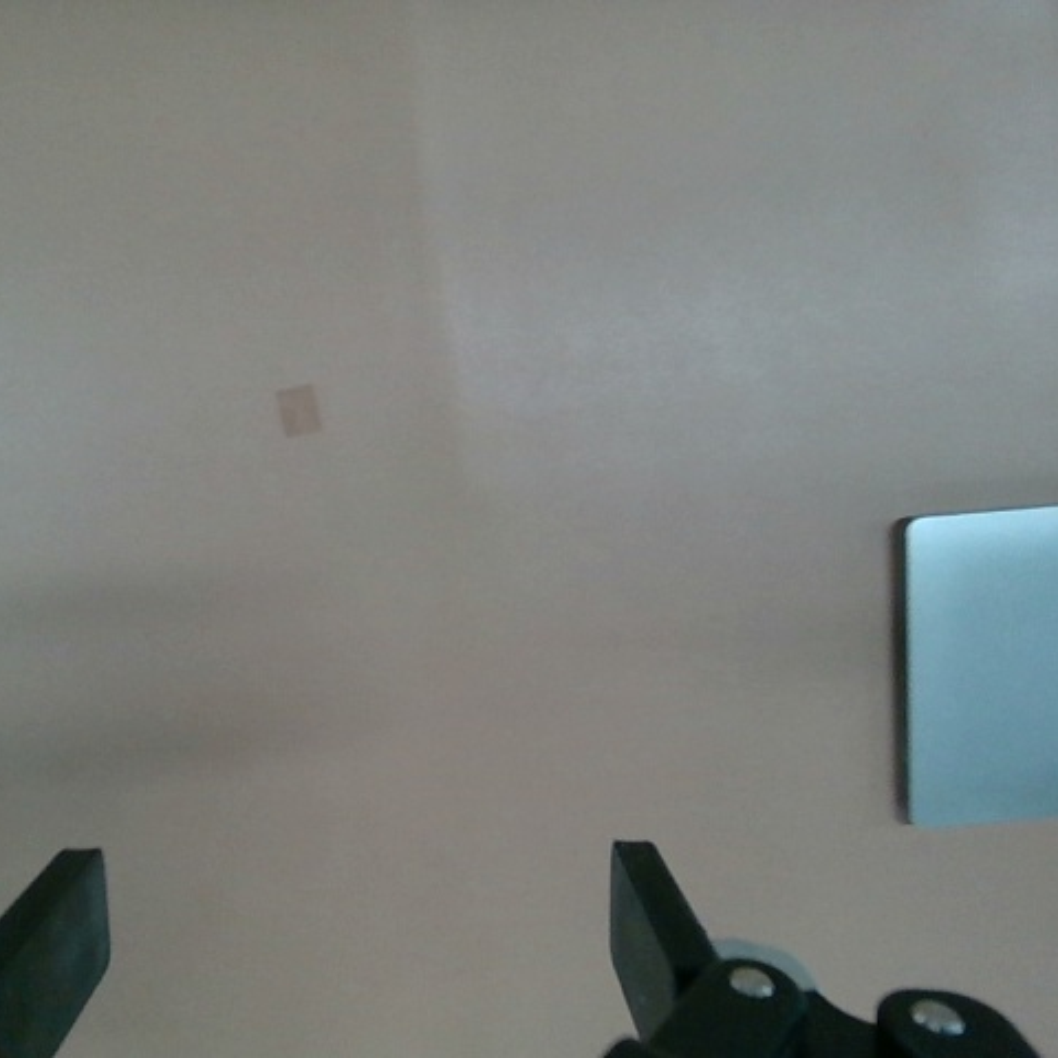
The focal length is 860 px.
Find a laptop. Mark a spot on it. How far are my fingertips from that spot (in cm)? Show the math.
Where the fingertips would meet: at (363, 861), depth ≈ 16.4 cm
Laptop: at (1010, 589), depth ≈ 55.6 cm
Forward = object depth - fingertip depth = 55.6 - 16.4 = 39.2 cm
Right of the fingertips ≈ 40.0 cm
Down from the fingertips ≈ -2.9 cm
Straight-line distance = sqrt(forward^2 + right^2 + down^2) = sqrt(39.2^2 + 40.0^2 + (-2.9)^2) = 56.1 cm
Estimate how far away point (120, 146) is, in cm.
51.6
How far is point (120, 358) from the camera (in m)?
0.53
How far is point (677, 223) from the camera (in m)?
0.53
